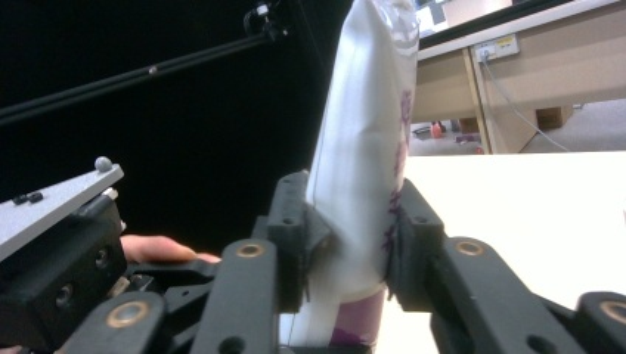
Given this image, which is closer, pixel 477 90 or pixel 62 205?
pixel 62 205

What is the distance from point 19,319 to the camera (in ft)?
0.33

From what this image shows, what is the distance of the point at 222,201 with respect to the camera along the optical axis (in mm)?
1166

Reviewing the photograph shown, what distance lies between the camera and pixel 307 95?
1434 mm

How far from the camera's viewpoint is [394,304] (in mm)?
286

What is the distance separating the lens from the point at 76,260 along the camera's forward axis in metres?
0.12

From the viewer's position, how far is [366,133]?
74 mm

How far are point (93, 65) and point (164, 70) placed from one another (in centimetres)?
19.1

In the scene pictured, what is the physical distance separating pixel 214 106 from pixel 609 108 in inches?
82.21

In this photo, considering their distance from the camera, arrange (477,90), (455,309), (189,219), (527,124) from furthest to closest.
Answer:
(527,124)
(477,90)
(189,219)
(455,309)

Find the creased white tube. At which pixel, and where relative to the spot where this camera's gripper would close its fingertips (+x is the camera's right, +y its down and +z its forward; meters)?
[362,183], offset (0.003, -0.005, -0.036)

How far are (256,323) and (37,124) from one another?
104.5cm

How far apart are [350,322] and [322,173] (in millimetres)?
41

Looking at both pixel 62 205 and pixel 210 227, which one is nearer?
pixel 62 205

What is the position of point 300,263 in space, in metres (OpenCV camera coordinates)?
(-0.003, 0.020, 0.076)

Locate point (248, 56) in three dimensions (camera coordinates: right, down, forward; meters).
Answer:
(-0.249, -0.472, 1.253)

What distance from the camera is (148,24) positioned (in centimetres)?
100.2

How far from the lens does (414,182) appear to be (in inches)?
19.41
